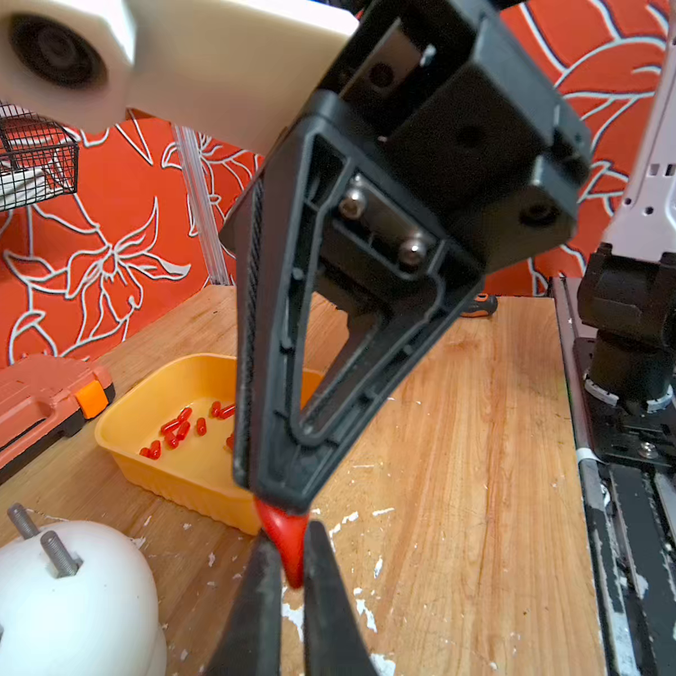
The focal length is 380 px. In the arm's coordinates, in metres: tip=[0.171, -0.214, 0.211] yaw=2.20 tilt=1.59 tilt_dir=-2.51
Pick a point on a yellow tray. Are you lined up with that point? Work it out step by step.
Yellow tray: pixel (199, 489)
Going straight down, the gripper lands at: (290, 541)
Error right in the picture ≈ -0.104 m
Error up in the picture ≈ 0.163 m
Picture right, in the arm's axes = (cos(yaw), sin(yaw)) = (cos(2.20), sin(2.20)) = (-0.589, 0.808)
Picture up, in the arm's axes = (-sin(yaw), cos(yaw)) = (-0.808, -0.589)
Move = error right × picture right + error up × picture up = -0.104 × (-0.589, 0.808) + 0.163 × (-0.808, -0.589) = (-0.070, -0.180) m
Target = tip + move = (0.171, -0.214) + (-0.070, -0.180) = (0.101, -0.394) m
Length of the move = √((-0.070)² + (-0.180)²) = 0.193 m
Lined up (within 0.02 m)? 0.193 ≥ 0.02, so no
